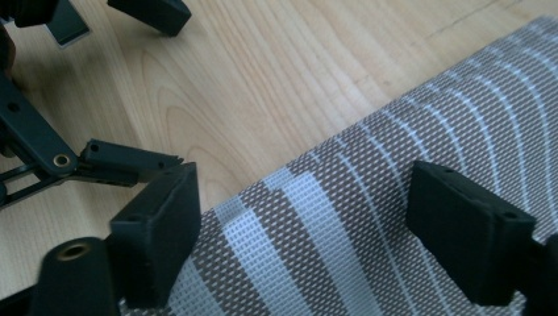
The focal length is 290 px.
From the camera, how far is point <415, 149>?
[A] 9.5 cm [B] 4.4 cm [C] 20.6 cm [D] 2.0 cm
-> [A]
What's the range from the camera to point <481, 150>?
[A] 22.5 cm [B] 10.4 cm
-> [B]
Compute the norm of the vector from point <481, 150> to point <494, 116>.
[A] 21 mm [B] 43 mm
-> [A]
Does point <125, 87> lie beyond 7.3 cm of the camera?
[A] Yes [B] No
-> [A]
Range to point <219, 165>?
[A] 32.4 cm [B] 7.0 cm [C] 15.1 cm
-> [C]
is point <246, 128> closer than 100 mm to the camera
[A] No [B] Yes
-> [A]
